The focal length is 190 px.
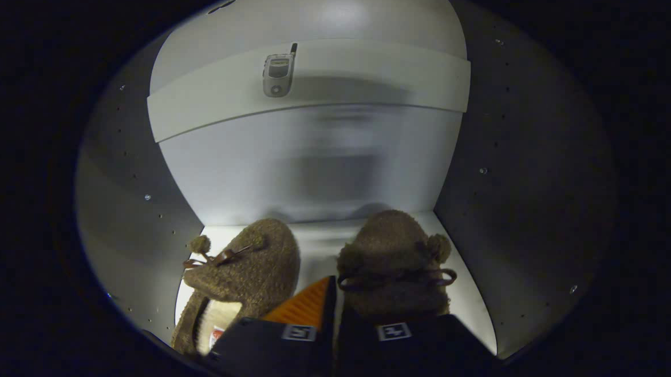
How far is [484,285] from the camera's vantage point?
4.47 inches

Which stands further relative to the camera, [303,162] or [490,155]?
[303,162]

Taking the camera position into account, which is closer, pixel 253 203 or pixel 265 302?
pixel 265 302

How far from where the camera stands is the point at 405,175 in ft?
0.622

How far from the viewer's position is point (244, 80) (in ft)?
0.383

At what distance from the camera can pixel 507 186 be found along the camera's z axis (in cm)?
9.8

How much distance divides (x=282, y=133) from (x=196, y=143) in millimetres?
100

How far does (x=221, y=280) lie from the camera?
0.109m

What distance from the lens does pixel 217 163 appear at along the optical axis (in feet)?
0.564

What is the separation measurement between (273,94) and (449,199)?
214mm

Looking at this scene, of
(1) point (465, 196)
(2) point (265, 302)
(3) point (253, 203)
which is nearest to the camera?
(2) point (265, 302)

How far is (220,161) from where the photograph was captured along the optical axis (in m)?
0.170

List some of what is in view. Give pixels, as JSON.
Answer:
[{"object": "shoe cabinet", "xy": [516, 174]}, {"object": "small silver flip phone", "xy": [278, 72]}]

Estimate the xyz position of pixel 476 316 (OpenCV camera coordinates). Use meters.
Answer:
(0.132, 0.139, 0.096)

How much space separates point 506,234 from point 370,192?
0.148 metres

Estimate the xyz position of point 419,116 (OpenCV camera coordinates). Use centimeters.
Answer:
(7.3, -7.5, 14.4)

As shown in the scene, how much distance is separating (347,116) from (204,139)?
14.4cm

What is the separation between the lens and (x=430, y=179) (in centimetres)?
19.3
